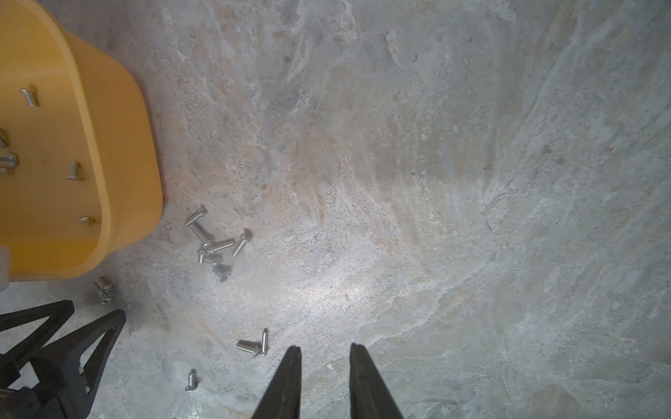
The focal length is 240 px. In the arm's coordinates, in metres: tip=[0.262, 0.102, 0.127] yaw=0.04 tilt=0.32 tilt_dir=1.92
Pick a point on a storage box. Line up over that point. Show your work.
Storage box: pixel (125, 160)
Spot straight below the gripper: (340, 259)
Offset right in the image: about -0.151 m
Offset up in the image: about 0.077 m
Image right, in the arm's axes = (cos(yaw), sin(yaw)) = (cos(0.04), sin(0.04)) = (0.999, 0.040)
Image up, in the arm's axes = (-sin(yaw), cos(yaw)) = (-0.040, 0.999)
Move = offset right * image right + offset up * image up = -0.151 * (0.999, 0.040) + 0.077 * (-0.040, 0.999) = (-0.154, 0.071) m
New position = tip + move = (0.262, 0.102) + (-0.154, 0.071) = (0.108, 0.173) m
Length of the move = sqrt((-0.154)^2 + 0.071^2) = 0.170 m
Already lined up (within 0.02 m)? 0.170 >= 0.02, so no
